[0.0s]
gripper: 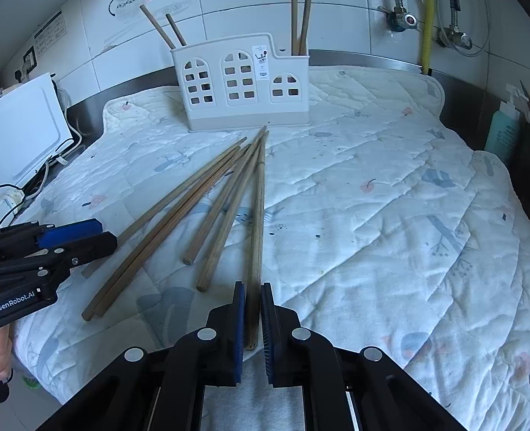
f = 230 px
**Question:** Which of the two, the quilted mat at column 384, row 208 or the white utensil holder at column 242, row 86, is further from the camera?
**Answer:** The white utensil holder is deeper.

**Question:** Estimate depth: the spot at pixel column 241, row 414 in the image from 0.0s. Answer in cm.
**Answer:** I'd say 7.7 cm.

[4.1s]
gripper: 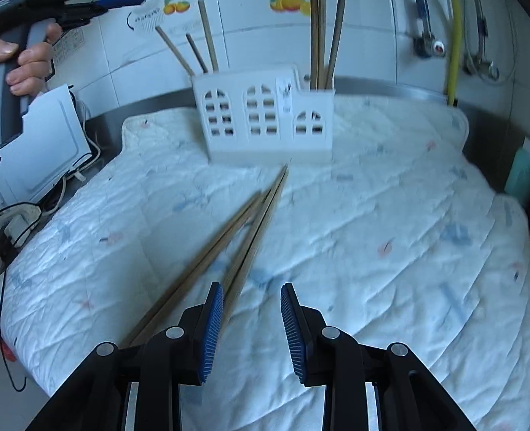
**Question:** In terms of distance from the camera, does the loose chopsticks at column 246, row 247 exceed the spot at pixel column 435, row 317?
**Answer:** yes

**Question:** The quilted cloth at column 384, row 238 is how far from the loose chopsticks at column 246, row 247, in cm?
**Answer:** I get 13.0 cm.

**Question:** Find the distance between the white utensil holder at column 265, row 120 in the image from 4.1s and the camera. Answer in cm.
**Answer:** Estimated at 29.5 cm.

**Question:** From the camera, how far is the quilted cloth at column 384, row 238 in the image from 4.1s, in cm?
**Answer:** Looks like 20.1 cm.

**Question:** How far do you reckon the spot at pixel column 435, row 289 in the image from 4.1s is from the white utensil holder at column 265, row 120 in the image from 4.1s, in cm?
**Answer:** Roughly 27.4 cm.

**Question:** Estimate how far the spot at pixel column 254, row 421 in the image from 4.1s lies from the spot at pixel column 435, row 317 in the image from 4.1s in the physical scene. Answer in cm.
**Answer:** Close to 14.5 cm.

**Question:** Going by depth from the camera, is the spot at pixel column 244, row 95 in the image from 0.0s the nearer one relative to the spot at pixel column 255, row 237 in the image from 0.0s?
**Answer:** no

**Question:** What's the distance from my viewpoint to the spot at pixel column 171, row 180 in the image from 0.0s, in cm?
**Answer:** Looks like 23.6 cm.

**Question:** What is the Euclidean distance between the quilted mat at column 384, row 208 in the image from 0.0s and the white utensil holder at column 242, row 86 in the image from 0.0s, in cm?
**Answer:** About 24.3 cm, straight-line.

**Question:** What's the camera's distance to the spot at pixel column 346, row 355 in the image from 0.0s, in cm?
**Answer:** Depth: 6.5 cm.

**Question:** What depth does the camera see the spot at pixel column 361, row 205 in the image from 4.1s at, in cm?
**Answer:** 24.3 cm.

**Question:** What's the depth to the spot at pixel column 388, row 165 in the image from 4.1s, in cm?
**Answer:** Estimated at 31.2 cm.

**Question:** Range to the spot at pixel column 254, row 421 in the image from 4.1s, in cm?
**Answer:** I'd estimate 9.6 cm.

